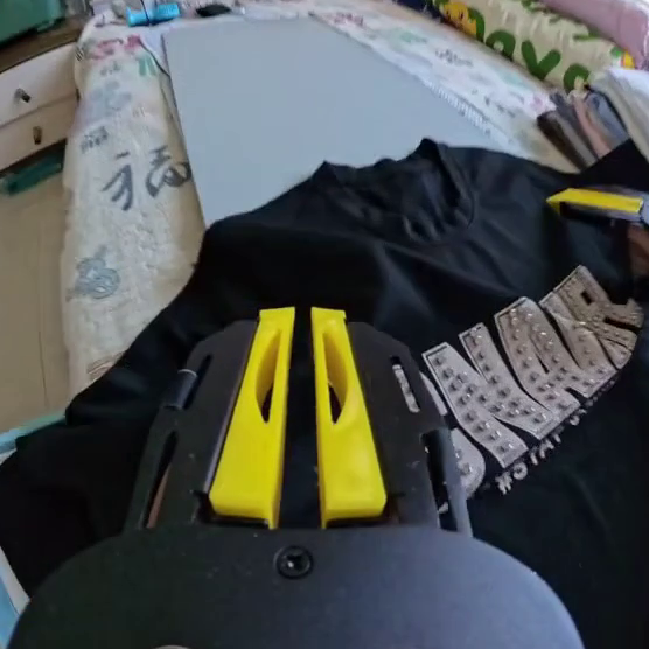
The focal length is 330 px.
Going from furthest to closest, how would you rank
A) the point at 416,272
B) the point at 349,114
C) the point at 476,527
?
1. the point at 349,114
2. the point at 416,272
3. the point at 476,527

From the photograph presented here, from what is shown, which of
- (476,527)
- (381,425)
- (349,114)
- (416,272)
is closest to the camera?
(381,425)

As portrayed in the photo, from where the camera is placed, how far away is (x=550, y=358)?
25.3 centimetres

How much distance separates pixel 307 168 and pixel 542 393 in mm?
320

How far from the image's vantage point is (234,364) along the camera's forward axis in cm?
9.5

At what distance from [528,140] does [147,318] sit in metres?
0.655

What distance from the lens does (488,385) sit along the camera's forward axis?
0.770 feet

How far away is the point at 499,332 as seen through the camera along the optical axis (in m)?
0.258

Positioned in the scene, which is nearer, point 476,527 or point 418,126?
point 476,527

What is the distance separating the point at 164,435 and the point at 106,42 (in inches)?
41.94

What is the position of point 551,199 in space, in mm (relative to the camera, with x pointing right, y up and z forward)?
(302, 159, 354)

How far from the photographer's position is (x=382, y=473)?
0.228 feet

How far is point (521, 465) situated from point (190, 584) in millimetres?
240

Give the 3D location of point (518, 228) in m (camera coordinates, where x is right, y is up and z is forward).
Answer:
(0.221, 0.105, 0.325)

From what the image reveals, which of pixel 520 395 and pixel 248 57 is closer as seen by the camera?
pixel 520 395

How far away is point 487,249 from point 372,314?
6.09 inches

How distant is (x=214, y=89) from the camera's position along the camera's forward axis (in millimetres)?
416

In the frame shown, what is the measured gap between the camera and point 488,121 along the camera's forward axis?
1.573 ft

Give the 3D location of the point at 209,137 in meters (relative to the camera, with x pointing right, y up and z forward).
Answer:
(-0.141, 0.232, 0.349)

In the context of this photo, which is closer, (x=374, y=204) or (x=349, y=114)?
(x=374, y=204)

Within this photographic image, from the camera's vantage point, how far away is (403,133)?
15.79 inches

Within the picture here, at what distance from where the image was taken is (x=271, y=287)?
254 mm

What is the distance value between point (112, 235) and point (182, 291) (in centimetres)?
12.3
